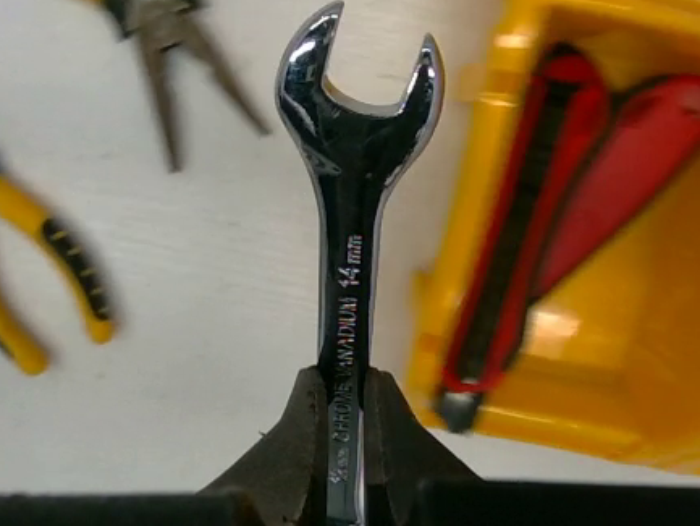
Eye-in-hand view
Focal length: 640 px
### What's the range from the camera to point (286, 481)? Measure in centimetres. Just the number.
8.2

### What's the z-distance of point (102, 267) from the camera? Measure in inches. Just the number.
11.6

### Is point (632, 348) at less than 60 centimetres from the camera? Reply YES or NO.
YES.

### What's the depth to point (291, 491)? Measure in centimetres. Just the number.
7.8

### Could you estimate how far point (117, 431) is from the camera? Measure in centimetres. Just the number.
31.4

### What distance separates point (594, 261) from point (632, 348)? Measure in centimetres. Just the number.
4.4

